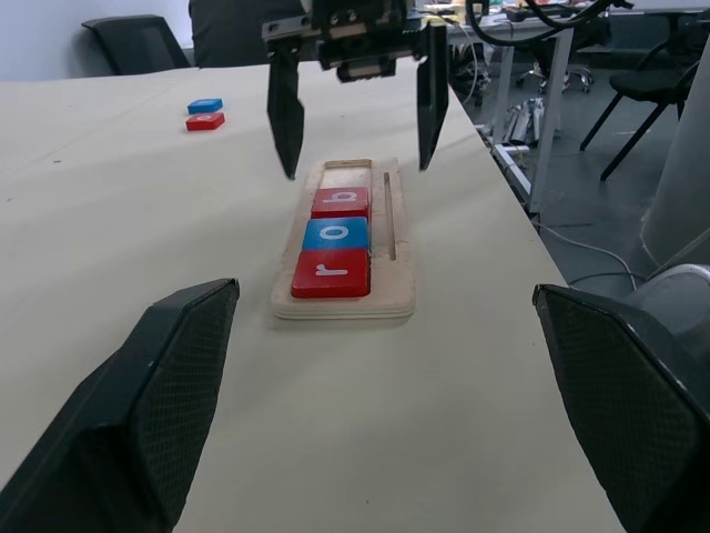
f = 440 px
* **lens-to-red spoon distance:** can't see any red spoon
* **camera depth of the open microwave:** no open microwave in view
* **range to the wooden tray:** 0.170 m
